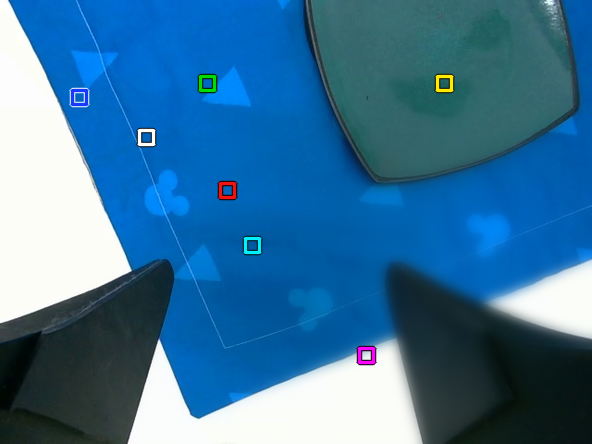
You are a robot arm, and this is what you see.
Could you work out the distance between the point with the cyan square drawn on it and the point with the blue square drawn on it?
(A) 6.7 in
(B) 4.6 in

A

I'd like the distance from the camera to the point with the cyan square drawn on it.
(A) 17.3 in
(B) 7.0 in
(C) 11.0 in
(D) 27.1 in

C

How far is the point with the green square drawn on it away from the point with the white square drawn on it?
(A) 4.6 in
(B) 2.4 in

B

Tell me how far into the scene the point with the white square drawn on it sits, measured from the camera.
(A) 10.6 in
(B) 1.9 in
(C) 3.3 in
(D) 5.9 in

A

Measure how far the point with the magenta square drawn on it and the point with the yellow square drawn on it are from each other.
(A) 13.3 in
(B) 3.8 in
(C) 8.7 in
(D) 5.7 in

C

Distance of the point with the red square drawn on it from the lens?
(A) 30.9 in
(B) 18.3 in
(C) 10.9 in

C

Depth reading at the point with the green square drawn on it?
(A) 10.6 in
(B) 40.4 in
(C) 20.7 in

A

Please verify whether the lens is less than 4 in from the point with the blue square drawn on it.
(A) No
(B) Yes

A

